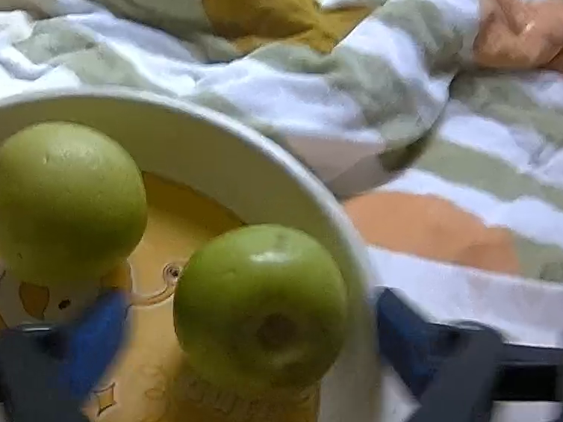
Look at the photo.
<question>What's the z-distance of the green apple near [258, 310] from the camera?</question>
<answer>12.5 cm from the camera.</answer>
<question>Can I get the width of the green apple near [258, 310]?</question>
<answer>The green apple near [258, 310]: about 4.3 cm.</answer>
